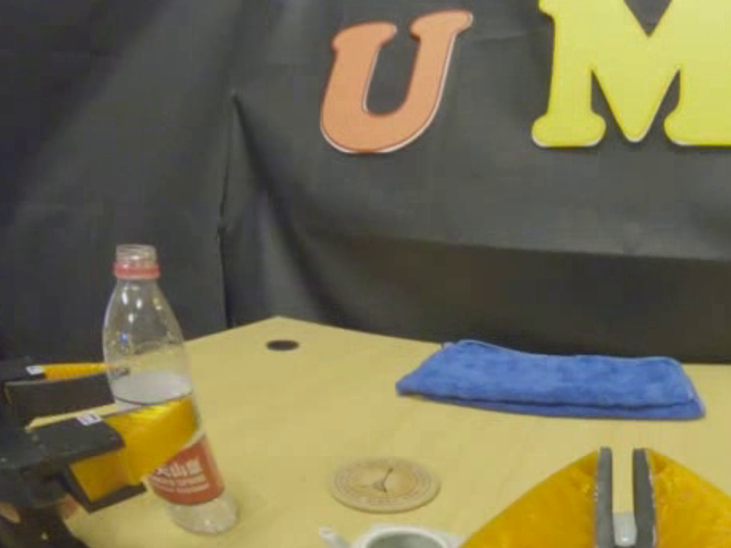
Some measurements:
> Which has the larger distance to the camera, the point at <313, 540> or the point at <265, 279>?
The point at <265, 279>.
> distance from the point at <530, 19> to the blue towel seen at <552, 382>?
63.4 cm.
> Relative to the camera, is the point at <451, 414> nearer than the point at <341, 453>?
Nope.
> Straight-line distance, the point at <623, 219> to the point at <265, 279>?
74.3 cm.
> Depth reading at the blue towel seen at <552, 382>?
57.4 cm.
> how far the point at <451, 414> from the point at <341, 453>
14.9 cm.
